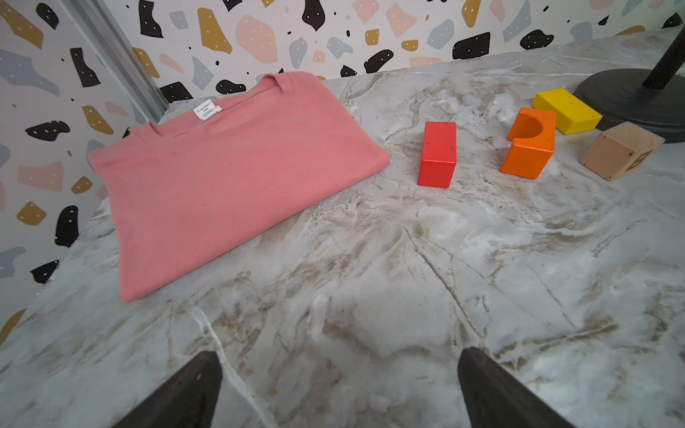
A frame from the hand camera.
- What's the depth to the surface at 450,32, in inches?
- 14.8 inches
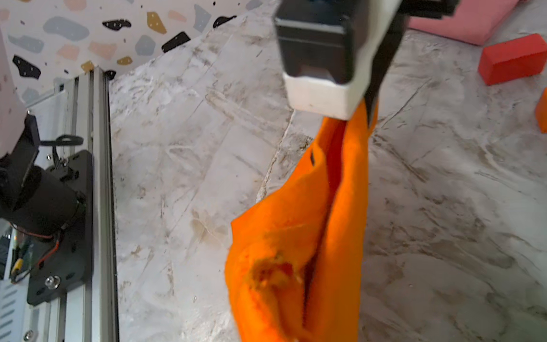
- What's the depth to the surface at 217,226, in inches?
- 14.0 inches
